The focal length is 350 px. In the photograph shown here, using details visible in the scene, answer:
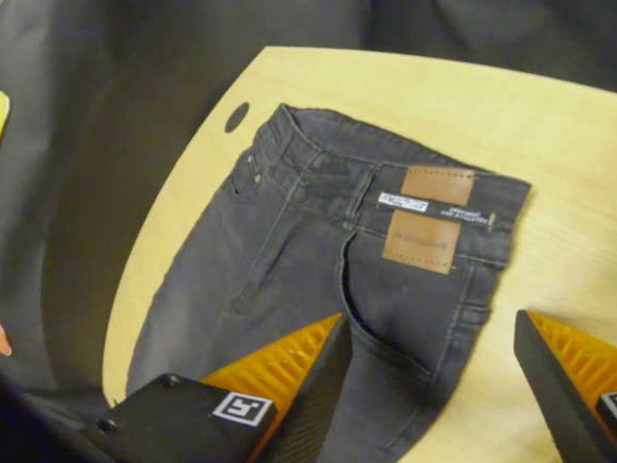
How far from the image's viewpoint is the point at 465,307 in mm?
150

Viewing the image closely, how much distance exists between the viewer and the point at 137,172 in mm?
577

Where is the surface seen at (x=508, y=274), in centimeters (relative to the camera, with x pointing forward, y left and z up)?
(15.6, -10.3, -2.9)

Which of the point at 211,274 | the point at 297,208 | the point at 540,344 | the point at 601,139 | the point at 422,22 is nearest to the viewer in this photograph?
the point at 540,344

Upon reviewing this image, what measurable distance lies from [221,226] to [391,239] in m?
0.225

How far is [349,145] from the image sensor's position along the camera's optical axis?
248mm

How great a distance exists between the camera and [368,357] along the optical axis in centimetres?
18.0

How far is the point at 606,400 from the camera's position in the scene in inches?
2.06

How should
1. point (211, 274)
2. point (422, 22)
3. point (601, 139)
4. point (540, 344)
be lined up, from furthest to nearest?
point (422, 22), point (211, 274), point (601, 139), point (540, 344)

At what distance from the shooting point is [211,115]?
0.587 metres

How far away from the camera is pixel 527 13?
0.505m

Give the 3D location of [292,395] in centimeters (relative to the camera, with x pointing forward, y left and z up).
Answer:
(9.5, 1.0, -5.7)

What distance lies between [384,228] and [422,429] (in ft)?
0.439

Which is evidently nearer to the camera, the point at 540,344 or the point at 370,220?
the point at 540,344

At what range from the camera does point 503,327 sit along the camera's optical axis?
0.148 metres

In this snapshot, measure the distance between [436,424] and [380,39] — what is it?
0.752 metres

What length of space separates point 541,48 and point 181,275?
0.937 meters

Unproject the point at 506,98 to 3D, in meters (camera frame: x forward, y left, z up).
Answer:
(0.193, -0.136, 0.107)

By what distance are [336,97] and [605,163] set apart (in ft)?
0.886

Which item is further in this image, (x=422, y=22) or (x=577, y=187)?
(x=422, y=22)

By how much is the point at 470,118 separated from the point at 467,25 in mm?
682

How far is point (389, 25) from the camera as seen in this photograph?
0.599 metres
